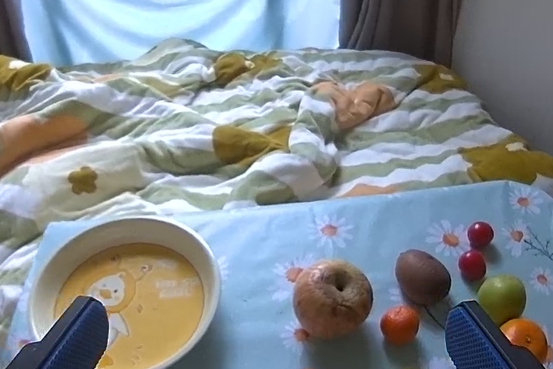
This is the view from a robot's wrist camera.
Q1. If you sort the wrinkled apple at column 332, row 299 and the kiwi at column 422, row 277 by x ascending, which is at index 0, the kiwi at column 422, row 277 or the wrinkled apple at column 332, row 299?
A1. the wrinkled apple

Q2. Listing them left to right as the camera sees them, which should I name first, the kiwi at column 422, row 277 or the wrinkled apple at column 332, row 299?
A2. the wrinkled apple

